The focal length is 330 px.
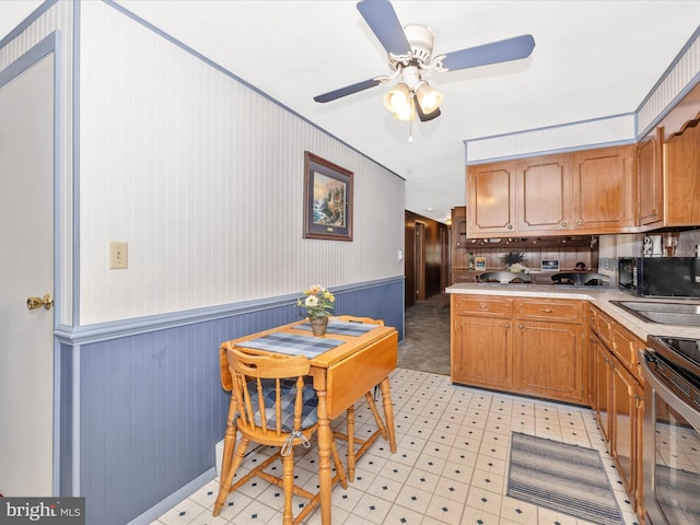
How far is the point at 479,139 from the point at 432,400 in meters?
2.41

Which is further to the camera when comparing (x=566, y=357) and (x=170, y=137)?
(x=566, y=357)

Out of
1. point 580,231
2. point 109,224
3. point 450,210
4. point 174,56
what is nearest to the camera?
point 109,224

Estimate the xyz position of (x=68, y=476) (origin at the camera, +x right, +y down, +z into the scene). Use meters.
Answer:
(-1.13, 0.86, 1.31)

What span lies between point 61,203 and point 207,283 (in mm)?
708

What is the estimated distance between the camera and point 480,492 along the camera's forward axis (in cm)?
166

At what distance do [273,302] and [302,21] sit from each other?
160cm

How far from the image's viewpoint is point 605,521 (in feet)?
4.82

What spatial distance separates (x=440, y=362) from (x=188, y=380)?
9.21ft

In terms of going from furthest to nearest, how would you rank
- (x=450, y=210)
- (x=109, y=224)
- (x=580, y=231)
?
(x=450, y=210)
(x=580, y=231)
(x=109, y=224)

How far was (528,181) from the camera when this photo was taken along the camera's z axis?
2920 millimetres

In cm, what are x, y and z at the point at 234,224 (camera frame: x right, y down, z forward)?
(-70, -23, 197)

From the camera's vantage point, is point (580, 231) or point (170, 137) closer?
point (170, 137)

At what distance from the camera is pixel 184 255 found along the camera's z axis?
5.53 feet

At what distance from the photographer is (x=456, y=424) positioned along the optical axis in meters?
2.34

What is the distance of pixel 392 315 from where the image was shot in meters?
4.22

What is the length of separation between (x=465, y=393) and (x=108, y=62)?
10.6 ft

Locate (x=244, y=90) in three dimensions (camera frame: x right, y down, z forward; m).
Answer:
(-0.66, -1.07, 2.03)

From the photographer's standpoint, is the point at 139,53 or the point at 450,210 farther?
the point at 450,210

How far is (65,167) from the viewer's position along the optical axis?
52.2 inches

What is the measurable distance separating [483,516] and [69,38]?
273cm

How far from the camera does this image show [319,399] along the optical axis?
1396 mm

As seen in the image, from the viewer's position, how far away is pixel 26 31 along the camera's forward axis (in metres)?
1.52
